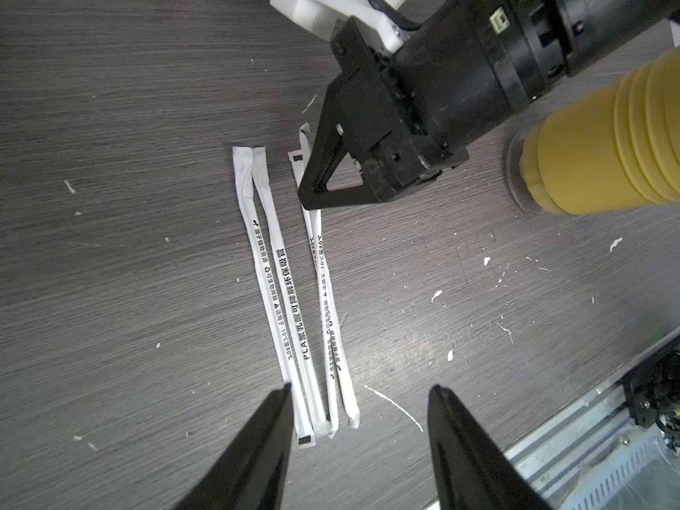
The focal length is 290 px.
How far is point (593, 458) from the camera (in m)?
0.351
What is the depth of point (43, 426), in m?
0.183
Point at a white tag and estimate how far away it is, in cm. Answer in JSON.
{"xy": [242, 153], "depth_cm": 22.3}
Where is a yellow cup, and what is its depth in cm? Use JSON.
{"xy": [613, 154], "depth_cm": 23.8}
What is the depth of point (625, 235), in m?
0.407
